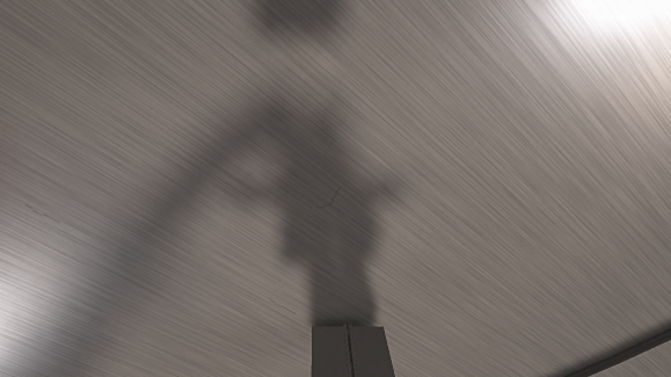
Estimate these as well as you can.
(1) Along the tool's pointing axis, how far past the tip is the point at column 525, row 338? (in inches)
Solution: Around 0.2 in forward.
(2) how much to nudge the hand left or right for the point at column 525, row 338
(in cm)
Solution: Best guess: 6.2 cm to the right.
